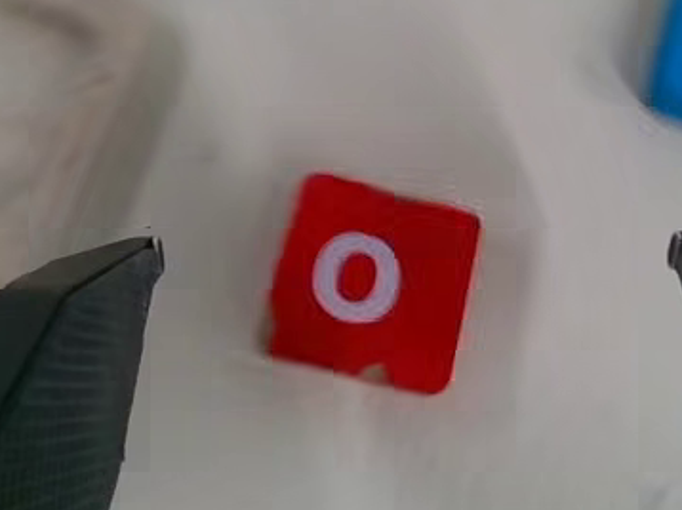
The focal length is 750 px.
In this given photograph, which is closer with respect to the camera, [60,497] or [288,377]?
[60,497]

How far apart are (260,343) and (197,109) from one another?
0.045 metres

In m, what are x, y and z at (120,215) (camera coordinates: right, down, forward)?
(-0.039, -0.007, 0.137)

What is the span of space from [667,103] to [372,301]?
0.069m

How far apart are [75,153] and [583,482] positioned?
0.107 metres

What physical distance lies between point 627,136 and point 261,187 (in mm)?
71

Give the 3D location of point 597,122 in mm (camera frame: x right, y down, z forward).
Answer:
(50, -26, 141)

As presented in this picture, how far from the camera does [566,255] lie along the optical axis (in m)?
0.137

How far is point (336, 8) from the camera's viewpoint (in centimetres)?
14.5

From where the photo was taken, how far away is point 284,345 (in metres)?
0.126

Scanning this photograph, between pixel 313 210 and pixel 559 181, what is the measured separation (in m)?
0.047

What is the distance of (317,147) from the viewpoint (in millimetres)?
139

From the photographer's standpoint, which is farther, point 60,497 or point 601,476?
point 601,476

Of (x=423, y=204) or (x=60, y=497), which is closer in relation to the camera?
(x=60, y=497)

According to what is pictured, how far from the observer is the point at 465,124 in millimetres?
141

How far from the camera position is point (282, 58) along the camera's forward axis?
0.143 meters

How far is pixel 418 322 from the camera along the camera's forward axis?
0.126 meters

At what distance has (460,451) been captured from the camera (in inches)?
5.16

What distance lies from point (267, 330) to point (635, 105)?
0.271ft

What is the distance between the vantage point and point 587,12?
0.145 meters

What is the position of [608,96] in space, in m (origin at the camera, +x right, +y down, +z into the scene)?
(0.052, -0.031, 0.143)
